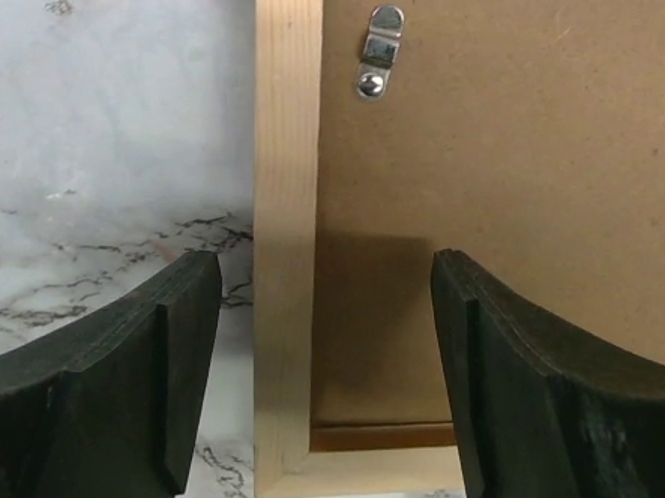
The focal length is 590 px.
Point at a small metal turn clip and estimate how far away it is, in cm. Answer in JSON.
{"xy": [382, 44], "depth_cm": 14.2}
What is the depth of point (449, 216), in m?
0.157
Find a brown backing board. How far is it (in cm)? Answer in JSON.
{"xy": [598, 122], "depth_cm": 15.5}
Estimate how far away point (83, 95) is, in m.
0.146
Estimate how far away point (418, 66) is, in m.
0.146
